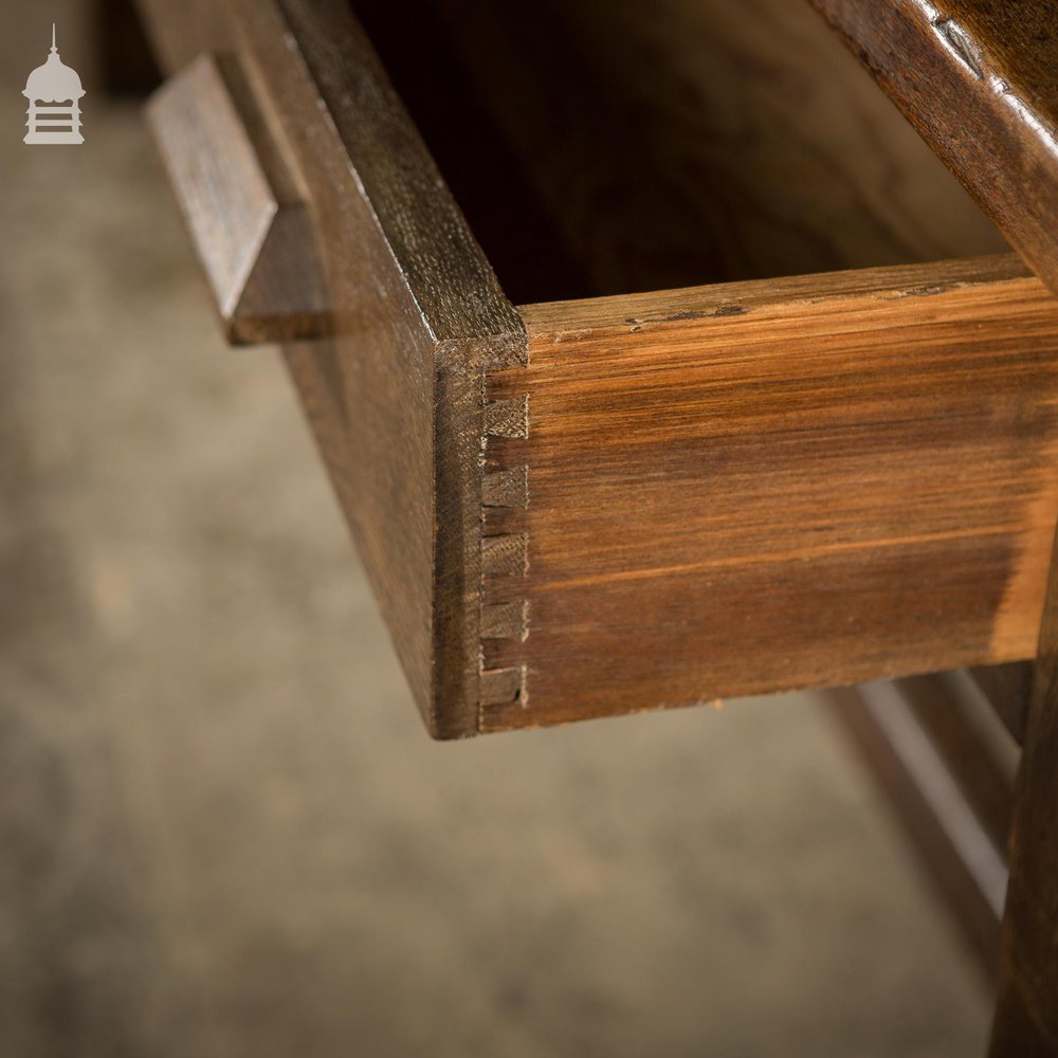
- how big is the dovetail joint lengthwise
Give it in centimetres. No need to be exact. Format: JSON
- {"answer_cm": 8}
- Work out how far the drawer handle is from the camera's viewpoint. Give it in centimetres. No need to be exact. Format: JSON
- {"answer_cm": 72}
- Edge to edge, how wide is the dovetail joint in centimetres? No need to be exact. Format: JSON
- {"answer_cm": 1}
